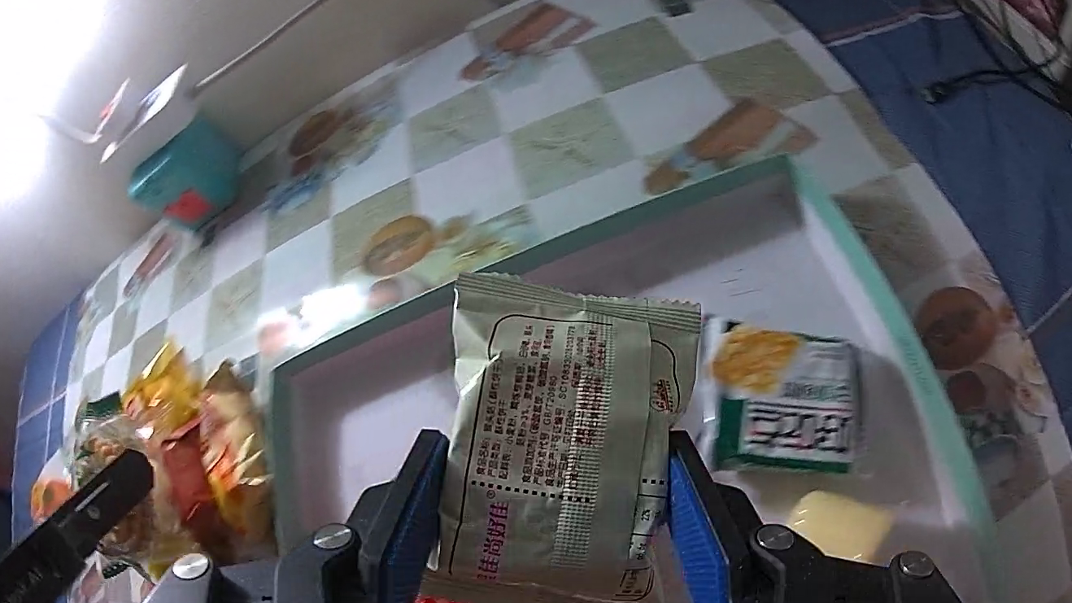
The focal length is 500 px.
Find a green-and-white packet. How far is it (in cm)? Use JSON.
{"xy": [792, 397], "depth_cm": 17.0}
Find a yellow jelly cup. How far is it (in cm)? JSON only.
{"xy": [839, 520], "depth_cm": 14.4}
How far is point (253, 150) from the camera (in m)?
0.41
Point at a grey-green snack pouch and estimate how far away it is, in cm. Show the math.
Pixel: (564, 443)
Endpoints: (452, 432), (666, 462)
Span in pixels = √((666 - 452)² + (462 - 432)²) = 216 px
Actual span ≈ 4.9 cm
Distance from the camera = focal length × actual span / span in pixels = 500 × 4.9 / 216 = 11.3 cm
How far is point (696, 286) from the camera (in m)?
0.23
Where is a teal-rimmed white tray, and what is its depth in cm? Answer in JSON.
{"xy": [903, 321], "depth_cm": 16.5}
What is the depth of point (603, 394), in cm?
11.2
